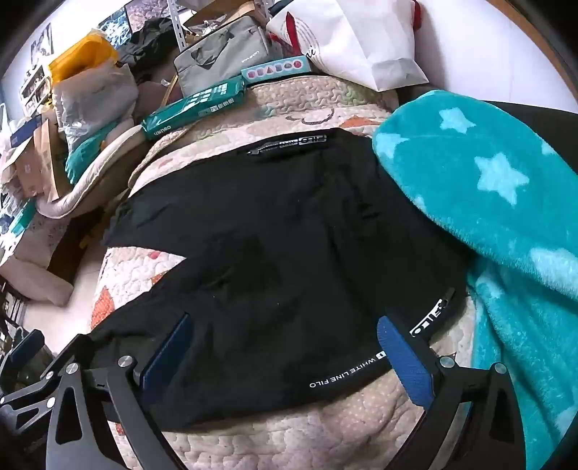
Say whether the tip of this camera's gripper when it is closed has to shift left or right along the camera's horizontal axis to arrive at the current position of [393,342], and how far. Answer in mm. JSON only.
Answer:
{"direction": "right", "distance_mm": 49}

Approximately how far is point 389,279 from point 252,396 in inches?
6.50

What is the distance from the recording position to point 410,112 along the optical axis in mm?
244

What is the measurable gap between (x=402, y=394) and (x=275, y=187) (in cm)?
29.9

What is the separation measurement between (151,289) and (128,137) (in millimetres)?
531

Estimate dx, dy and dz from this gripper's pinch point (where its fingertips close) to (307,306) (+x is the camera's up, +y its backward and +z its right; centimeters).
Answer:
(-1.7, -7.4, 1.9)

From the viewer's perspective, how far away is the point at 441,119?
0.20 metres

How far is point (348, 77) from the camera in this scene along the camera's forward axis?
0.43 meters

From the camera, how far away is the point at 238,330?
201mm

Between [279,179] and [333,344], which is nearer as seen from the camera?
[333,344]

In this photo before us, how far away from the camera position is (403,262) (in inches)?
7.95

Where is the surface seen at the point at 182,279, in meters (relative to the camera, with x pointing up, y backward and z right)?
(-0.036, -0.241, -0.122)

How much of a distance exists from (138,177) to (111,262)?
299 millimetres

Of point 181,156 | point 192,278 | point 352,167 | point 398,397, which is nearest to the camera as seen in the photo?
point 398,397

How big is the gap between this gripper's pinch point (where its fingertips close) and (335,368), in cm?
7.8

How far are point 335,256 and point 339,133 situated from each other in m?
0.22

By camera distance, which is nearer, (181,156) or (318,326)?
(318,326)

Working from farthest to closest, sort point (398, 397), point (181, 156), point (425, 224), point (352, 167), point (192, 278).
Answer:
1. point (181, 156)
2. point (352, 167)
3. point (192, 278)
4. point (425, 224)
5. point (398, 397)

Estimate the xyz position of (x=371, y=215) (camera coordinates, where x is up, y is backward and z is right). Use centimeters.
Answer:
(3.9, -24.1, 9.9)

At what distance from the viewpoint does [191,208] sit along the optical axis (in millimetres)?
327

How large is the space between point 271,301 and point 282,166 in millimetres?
228

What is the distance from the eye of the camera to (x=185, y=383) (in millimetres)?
173

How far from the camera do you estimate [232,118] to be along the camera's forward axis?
526 mm

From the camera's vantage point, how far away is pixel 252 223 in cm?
28.1

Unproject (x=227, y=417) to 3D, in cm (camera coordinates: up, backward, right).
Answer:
(-14.1, -14.3, -4.9)

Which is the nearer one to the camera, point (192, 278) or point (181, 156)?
point (192, 278)

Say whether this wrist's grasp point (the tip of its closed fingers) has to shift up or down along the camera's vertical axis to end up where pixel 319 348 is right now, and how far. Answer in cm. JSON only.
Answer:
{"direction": "down", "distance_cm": 4.9}
